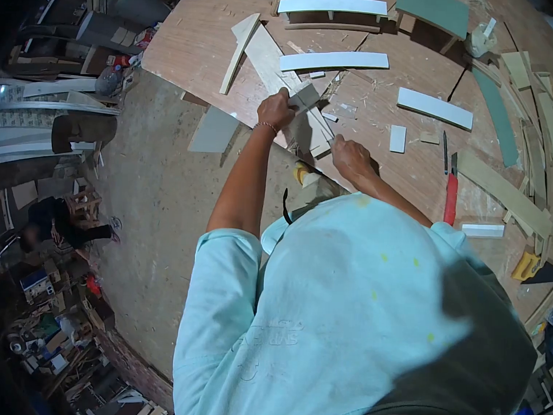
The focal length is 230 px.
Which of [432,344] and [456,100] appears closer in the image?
[432,344]

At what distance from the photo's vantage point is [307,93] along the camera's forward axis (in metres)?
0.447

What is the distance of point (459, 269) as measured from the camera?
0.552 ft

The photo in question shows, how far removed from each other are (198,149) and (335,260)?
103.5 centimetres

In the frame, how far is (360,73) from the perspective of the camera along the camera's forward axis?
432mm

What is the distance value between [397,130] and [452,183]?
17.9 cm

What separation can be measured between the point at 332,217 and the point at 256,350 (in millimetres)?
195

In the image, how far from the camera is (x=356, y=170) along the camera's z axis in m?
0.392

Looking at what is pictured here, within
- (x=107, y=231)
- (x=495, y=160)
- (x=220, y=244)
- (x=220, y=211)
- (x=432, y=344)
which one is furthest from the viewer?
(x=107, y=231)

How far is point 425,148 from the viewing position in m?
0.422

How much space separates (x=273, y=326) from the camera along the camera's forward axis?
6.78 inches

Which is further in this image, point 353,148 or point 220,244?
point 353,148

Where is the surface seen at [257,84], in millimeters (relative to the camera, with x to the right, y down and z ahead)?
(-59, -318, 523)

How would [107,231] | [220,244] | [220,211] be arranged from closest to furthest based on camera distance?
[220,244]
[220,211]
[107,231]

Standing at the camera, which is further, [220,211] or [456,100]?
[456,100]

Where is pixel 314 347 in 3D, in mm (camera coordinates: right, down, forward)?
(28, 114, 155)

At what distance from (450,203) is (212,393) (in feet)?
1.834

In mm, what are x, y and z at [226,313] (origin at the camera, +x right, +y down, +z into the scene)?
(-51, 99, 193)

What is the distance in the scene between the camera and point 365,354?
0.461 feet

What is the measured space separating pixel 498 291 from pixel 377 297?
0.461ft

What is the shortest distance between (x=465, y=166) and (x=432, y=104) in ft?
0.567

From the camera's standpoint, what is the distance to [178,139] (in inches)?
61.68

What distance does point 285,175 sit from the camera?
4.280 feet
